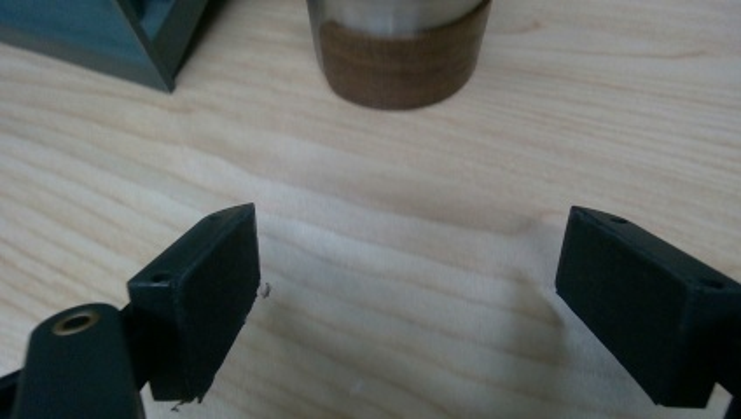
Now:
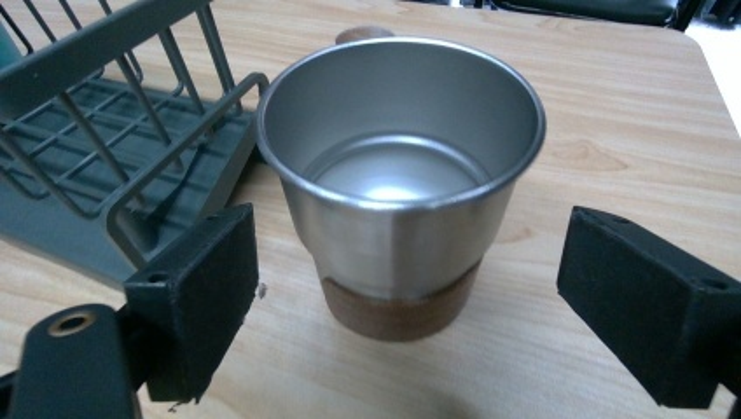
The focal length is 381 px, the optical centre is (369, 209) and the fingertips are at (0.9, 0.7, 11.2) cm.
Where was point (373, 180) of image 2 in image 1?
out of view
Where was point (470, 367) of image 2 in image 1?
[472, 129]
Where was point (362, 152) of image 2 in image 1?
out of view
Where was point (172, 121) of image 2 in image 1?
out of view
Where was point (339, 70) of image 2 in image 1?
out of view
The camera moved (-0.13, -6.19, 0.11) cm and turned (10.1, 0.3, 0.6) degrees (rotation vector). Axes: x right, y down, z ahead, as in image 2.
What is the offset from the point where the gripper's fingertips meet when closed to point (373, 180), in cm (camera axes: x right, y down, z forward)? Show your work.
Match in image 1: out of view, so can't triangulate
Depth by eye ≈ 14.3 cm
Right of the camera = (x - centre x) × depth / focal length = (373 - 369) × 14.3 / 381 = 0.2 cm
Down from the camera = (y - centre y) × depth / focal length = (180 - 209) × 14.3 / 381 = -1.1 cm
Offset = (right, down, depth) - fingertips = (0.2, -1.1, 14.3) - (0.9, 0.7, 11.2) = (-0.7, -1.8, 3.1) cm
If I closed now, would that point be between the fingertips? no
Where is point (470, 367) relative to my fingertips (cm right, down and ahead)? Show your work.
Match in image 1: (472, 129)
Lens distortion: small
Without the rotation = (472, 129) rotated by (-10.1, -0.3, -0.6) degrees = (467, 196)
Shift in y = 196 - 367 = -171 px
Pixels from centre = 196 - 209 = -13 px
Depth = (focal length × move down - pixels from centre × move ahead) / shift = (381 × (-6.19) - (-13) × 0.11) / (-171) = (-2358.39 - (-1.43)) / (-171) = -2356.96 / (-171) = 13.8 cm
Right of the camera = (x - centre x) × depth / focal length = (470 - 369) × 13.8 / 381 = 3.7 cm
Down from the camera = (y - centre y) × depth / focal length = (367 - 209) × 13.8 / 381 = 5.7 cm
Offset = (right, down, depth) - fingertips = (3.7, 5.7, 13.8) - (0.9, 0.7, 11.2) = (2.8, 5.0, 2.6) cm
If I closed now, would that point be between the fingertips? no
